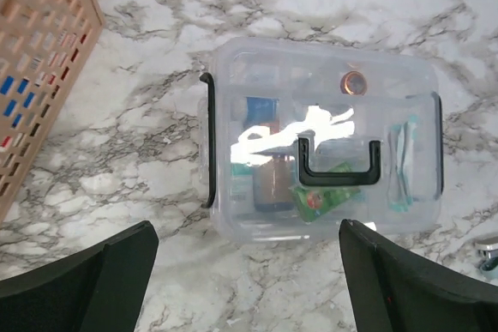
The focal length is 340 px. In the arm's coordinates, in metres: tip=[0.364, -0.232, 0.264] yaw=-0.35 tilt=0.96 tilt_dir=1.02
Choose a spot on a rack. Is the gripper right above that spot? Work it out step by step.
Rack: pixel (29, 78)
Spot straight below the gripper: (211, 217)
Error right in the picture ≈ -0.140 m
Error up in the picture ≈ 0.111 m
Picture right, in the arm's axes = (cos(yaw), sin(yaw)) = (cos(-0.35), sin(-0.35)) = (0.939, -0.343)
Picture up, in the arm's axes = (-sin(yaw), cos(yaw)) = (0.343, 0.939)
Move = error right · picture right + error up · picture up = -0.140 · (0.939, -0.343) + 0.111 · (0.343, 0.939) = (-0.093, 0.152) m
Goal = tip + move = (0.364, -0.232) + (-0.093, 0.152) = (0.271, -0.080) m
Length of the move = √((-0.093)² + 0.152²) = 0.178 m
Lined up (within 0.02 m)? 0.178 ≥ 0.02, so no
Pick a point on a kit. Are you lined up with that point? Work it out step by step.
Kit: pixel (321, 147)
Spot straight below the gripper: (211, 217)
Error right in the picture ≈ 0.092 m
Error up in the picture ≈ 0.058 m
Picture right, in the arm's axes = (cos(yaw), sin(yaw)) = (cos(-0.35), sin(-0.35)) = (0.939, -0.343)
Picture up, in the arm's axes = (-sin(yaw), cos(yaw)) = (0.343, 0.939)
Move = error right · picture right + error up · picture up = 0.092 · (0.939, -0.343) + 0.058 · (0.343, 0.939) = (0.106, 0.023) m
Goal = tip + move = (0.364, -0.232) + (0.106, 0.023) = (0.470, -0.209) m
Length of the move = √(0.106² + 0.023²) = 0.108 m
Lined up (within 0.02 m)? 0.108 ≥ 0.02, so no
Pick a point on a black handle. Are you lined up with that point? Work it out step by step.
Black handle: pixel (339, 179)
Spot straight below the gripper: (211, 217)
Error right in the picture ≈ 0.108 m
Error up in the picture ≈ 0.031 m
Picture right, in the arm's axes = (cos(yaw), sin(yaw)) = (cos(-0.35), sin(-0.35)) = (0.939, -0.343)
Picture up, in the arm's axes = (-sin(yaw), cos(yaw)) = (0.343, 0.939)
Move = error right · picture right + error up · picture up = 0.108 · (0.939, -0.343) + 0.031 · (0.343, 0.939) = (0.112, -0.008) m
Goal = tip + move = (0.364, -0.232) + (0.112, -0.008) = (0.476, -0.240) m
Length of the move = √(0.112² + (-0.008)²) = 0.112 m
Lined up (within 0.02 m)? 0.112 ≥ 0.02, so no
